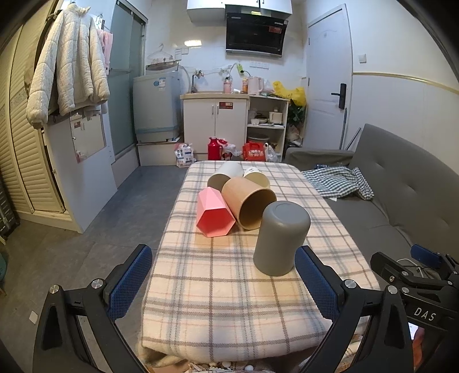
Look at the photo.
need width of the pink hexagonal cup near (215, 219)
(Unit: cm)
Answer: 6.0 cm.
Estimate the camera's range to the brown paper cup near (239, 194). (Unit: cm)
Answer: 31.8 cm.
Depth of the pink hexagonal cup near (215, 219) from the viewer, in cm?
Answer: 30.7 cm.
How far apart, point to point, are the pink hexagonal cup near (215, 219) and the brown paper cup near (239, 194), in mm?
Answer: 62 mm.
